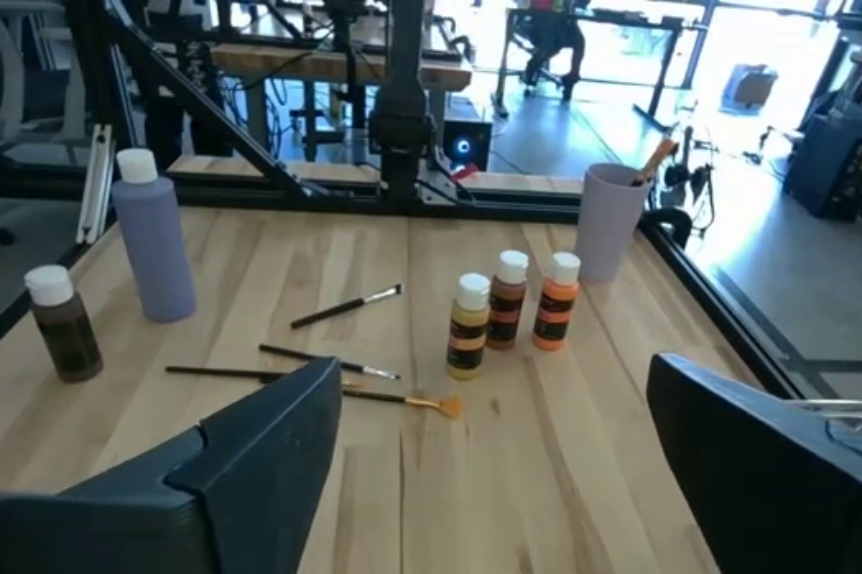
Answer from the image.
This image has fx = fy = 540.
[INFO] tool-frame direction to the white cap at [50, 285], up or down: Down.
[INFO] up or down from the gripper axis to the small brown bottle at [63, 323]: Down.
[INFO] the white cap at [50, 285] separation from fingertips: 43.8 cm.
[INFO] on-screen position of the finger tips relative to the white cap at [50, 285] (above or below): Below.
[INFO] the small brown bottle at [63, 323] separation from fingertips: 44.5 cm.
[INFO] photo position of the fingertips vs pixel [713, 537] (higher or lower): Higher.
